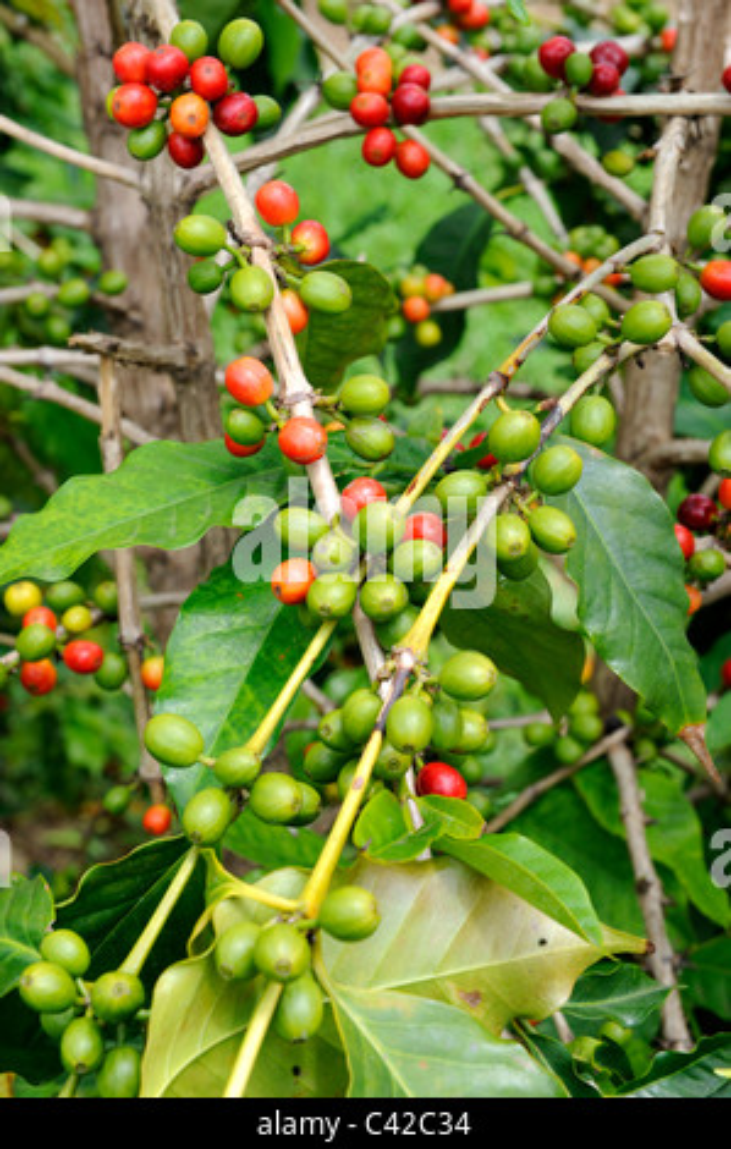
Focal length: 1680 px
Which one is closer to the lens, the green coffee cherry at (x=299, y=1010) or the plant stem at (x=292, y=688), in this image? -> The green coffee cherry is closest.
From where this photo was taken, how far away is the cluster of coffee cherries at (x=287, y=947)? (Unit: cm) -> About 38.2 centimeters from the camera.
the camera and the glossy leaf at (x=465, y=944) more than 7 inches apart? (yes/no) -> yes
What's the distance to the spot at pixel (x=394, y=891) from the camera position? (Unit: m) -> The camera is 0.423 meters from the spot at pixel (x=394, y=891).
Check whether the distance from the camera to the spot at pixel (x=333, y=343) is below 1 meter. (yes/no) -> yes
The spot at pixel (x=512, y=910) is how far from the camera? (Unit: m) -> Somewhere near 0.424 meters.
